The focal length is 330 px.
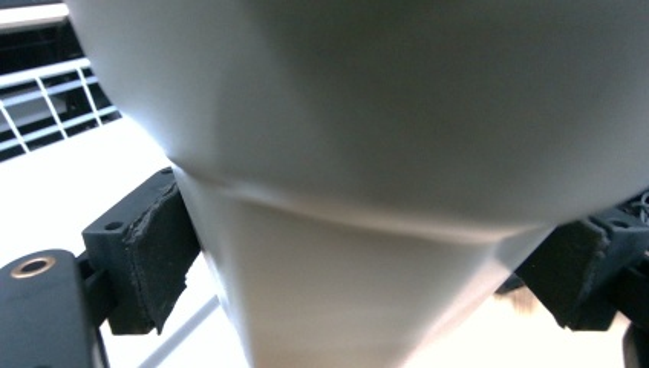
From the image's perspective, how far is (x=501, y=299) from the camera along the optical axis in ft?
1.250

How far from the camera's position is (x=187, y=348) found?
0.308 m

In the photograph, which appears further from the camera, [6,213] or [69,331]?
[6,213]

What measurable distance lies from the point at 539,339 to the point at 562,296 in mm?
345

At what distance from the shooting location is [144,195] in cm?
7.7

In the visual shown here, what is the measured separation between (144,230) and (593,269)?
0.092 meters

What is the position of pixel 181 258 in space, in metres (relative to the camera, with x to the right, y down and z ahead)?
(-0.036, 0.018, 0.082)

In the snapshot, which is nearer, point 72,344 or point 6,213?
point 72,344

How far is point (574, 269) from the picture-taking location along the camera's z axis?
71 mm

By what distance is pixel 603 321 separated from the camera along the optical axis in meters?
0.073

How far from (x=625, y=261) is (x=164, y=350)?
34.7 cm

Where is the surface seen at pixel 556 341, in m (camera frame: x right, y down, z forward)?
(0.240, 0.163, 0.342)

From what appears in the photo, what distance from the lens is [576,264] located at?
0.070 metres

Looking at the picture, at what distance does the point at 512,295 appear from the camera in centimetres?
38.6

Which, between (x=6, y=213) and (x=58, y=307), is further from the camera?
(x=6, y=213)

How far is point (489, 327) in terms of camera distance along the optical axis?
1.156ft
